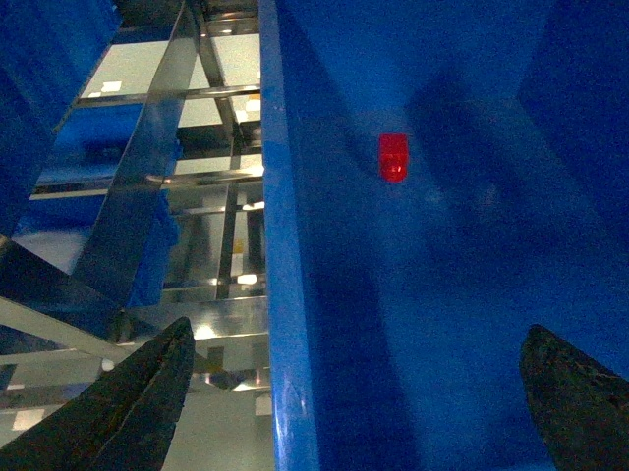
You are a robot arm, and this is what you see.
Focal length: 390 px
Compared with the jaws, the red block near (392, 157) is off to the right.
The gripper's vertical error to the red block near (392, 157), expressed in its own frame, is 71 millimetres down.
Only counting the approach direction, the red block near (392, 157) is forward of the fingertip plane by 367 millimetres.
